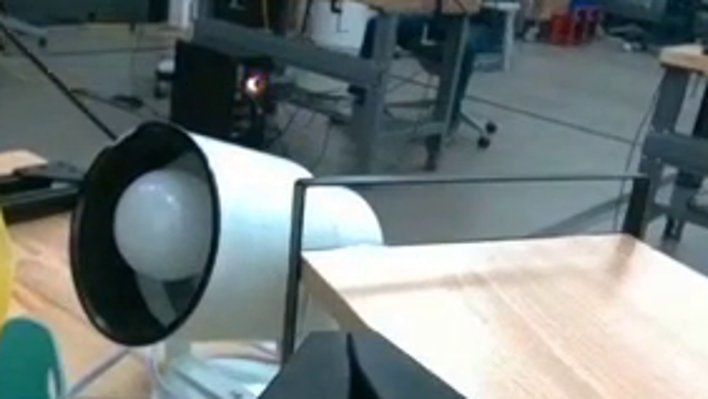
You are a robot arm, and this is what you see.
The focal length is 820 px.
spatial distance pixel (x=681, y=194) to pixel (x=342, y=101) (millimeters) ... 1469
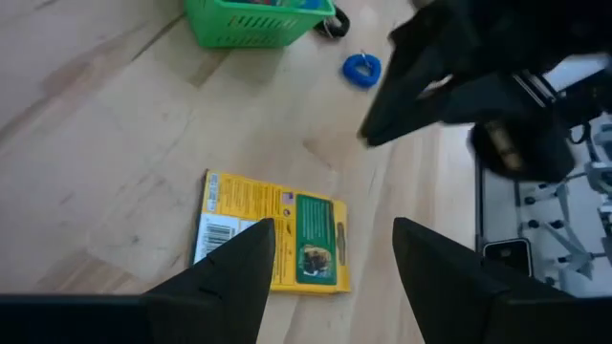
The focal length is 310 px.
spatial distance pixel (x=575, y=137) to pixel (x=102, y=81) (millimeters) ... 823
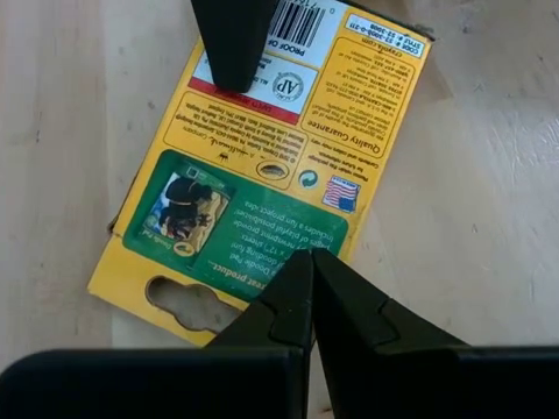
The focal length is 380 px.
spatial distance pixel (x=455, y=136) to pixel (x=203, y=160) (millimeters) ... 78
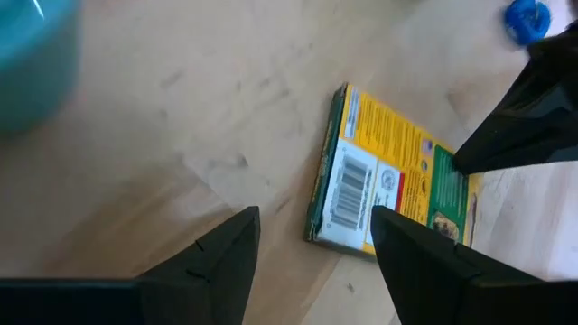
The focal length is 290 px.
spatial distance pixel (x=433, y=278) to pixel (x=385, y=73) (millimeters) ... 115
